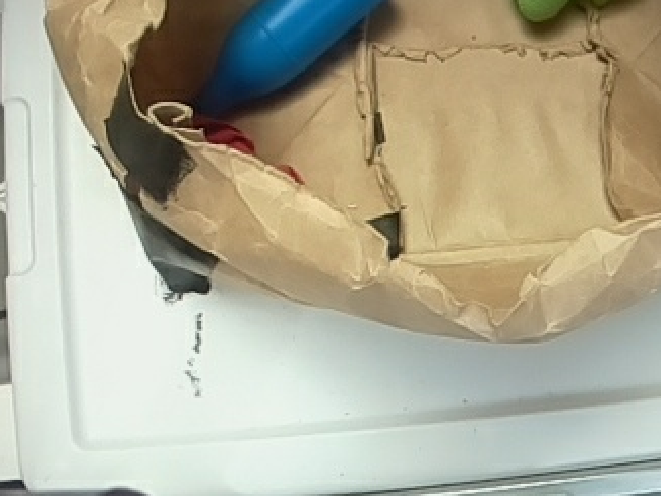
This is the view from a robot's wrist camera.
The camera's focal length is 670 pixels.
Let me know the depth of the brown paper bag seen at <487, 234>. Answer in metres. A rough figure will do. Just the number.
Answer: 0.28
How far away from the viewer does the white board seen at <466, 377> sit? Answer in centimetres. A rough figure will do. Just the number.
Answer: 27
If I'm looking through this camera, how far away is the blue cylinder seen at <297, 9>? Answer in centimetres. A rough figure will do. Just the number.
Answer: 28
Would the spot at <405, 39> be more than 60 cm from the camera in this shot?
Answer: no
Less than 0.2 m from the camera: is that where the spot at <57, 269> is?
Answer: no
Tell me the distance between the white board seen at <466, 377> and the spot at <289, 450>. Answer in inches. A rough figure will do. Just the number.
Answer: 3
